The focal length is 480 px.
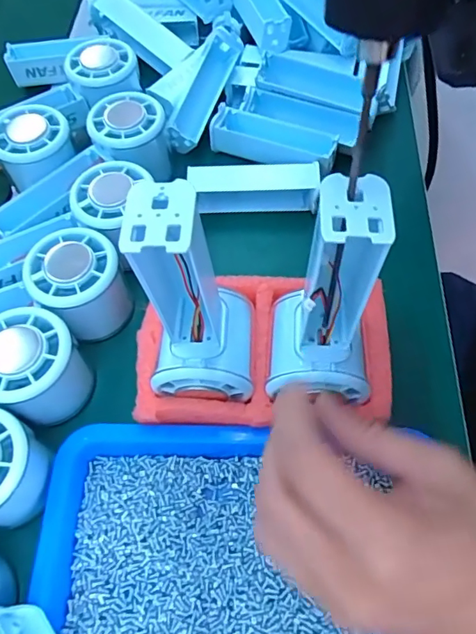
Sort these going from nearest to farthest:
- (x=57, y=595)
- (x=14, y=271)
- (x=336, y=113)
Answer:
(x=57, y=595)
(x=14, y=271)
(x=336, y=113)

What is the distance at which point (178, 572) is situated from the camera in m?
0.260

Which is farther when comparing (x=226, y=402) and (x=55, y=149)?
(x=55, y=149)

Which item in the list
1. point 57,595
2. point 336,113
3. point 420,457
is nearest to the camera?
point 420,457

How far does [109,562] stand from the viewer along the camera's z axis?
262 millimetres

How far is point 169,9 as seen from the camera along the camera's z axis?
1.576 ft

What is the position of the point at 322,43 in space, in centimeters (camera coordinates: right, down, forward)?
(7.6, -24.8, 43.8)

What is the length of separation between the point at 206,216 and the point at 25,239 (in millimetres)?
135

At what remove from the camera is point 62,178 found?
36.2 cm

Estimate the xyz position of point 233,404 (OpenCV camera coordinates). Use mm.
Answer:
(-2, 48, 268)

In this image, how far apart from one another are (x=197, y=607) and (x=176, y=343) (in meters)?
0.138

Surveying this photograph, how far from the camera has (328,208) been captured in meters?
0.175

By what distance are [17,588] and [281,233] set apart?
290 millimetres

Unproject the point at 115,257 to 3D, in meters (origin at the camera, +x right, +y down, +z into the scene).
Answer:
(-0.075, -0.036, 0.297)

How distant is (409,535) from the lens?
0.153 meters

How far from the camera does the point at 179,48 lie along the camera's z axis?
447mm

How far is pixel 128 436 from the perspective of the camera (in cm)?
27.8

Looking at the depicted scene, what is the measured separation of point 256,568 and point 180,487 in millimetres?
60

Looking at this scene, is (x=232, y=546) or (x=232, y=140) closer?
(x=232, y=546)

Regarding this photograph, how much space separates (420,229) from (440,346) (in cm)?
9.0

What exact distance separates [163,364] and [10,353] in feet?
0.284

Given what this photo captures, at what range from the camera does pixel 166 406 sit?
26.7 centimetres

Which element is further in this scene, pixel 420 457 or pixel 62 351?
pixel 62 351
